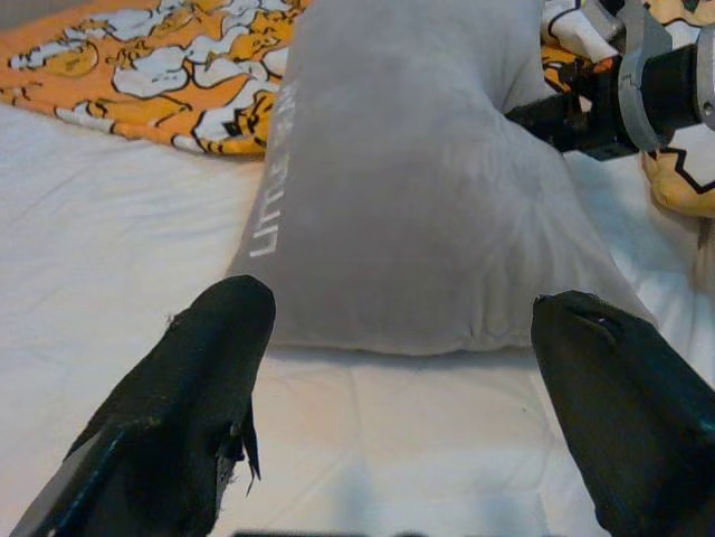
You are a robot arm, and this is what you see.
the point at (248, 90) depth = 57.7 centimeters
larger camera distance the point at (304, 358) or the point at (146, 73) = the point at (146, 73)
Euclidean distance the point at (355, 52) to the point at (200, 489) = 31.5 centimeters
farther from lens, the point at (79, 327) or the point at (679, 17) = the point at (679, 17)
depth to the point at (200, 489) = 6.7 centimeters
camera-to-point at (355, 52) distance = 32.0 centimeters
